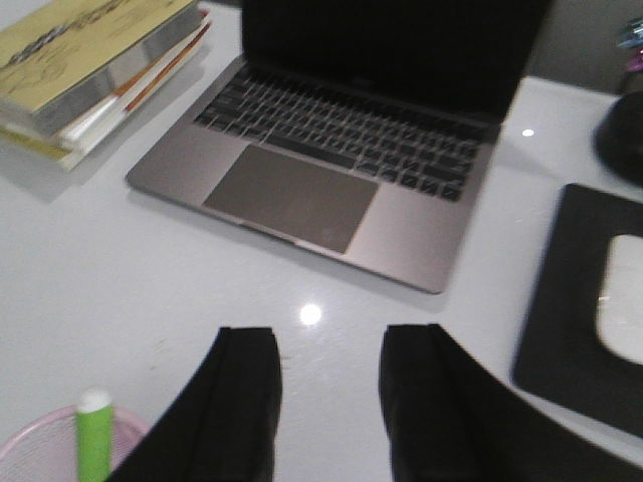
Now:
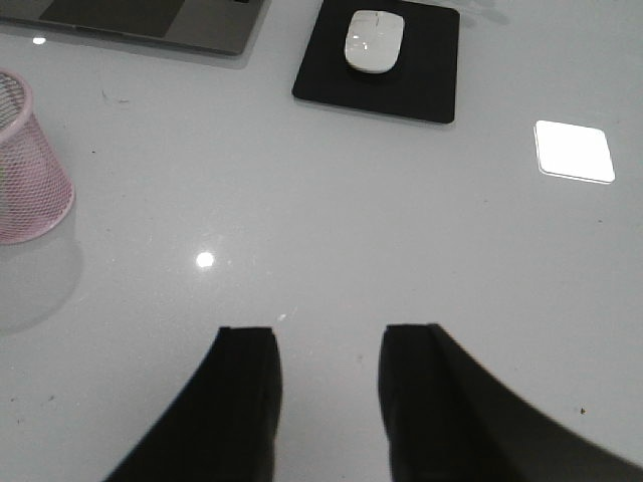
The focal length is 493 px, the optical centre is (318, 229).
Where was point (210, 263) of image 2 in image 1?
out of view
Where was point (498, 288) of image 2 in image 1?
out of view
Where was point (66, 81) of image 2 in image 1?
[220, 308]
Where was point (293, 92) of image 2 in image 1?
[514, 377]
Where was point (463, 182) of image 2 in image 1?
out of view
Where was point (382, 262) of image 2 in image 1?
out of view
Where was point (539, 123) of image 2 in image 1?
out of view
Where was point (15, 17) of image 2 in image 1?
[176, 198]
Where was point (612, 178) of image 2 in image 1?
out of view
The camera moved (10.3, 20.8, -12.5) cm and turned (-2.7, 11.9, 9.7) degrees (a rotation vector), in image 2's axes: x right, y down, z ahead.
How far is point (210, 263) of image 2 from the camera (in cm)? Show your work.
In image 1: out of view, so can't triangulate
Depth ≈ 37.9 cm
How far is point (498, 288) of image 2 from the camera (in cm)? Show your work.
In image 1: out of view, so can't triangulate
Depth ≈ 38.2 cm
